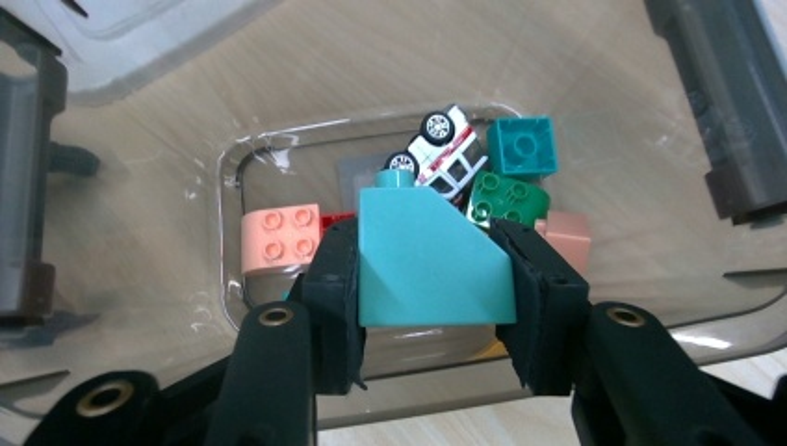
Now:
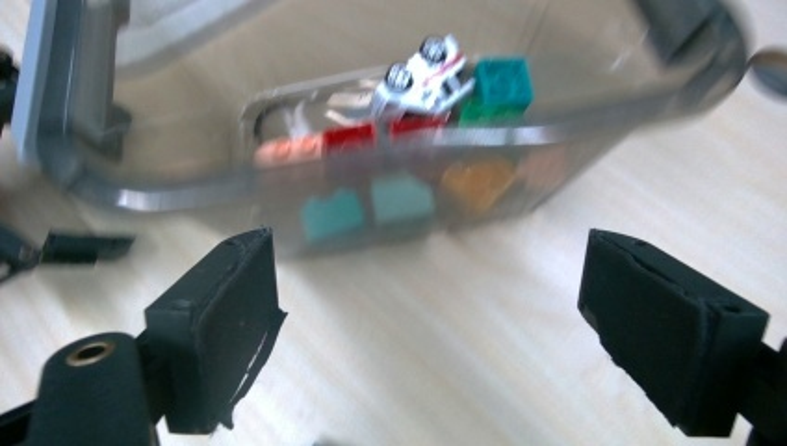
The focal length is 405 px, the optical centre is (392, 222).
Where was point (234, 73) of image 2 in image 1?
[216, 104]
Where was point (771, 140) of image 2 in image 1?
out of view
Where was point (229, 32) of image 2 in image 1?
[211, 50]
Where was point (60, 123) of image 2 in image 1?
moved
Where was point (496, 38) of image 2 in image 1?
[521, 75]
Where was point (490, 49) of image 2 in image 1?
[513, 89]
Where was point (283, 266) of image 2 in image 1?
hidden
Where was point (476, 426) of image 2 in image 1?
out of view
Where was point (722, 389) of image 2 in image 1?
on the gripper
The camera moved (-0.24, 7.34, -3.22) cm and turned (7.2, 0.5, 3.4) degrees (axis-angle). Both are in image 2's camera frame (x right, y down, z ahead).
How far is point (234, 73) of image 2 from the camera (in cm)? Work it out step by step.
Same point in image 1: (216, 104)
Lens distortion: small
Corrected for the turn = (216, 104) rotated by (-7.2, -0.5, -3.4) degrees = (211, 168)
Disparity in y = 168 - 73 = 95 px
Pixels from centre = 168 - 222 = -54 px
Depth = (focal length * move down - pixels from centre * move ahead) / disparity = (405 * 7.34 - (-54) * (-3.22)) / 95 = (2972.7 - 173.88) / 95 = 2798.82 / 95 = 29.5 cm
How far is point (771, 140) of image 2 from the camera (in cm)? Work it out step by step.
Same point in image 1: out of view, so can't triangulate
Depth: about 27.4 cm
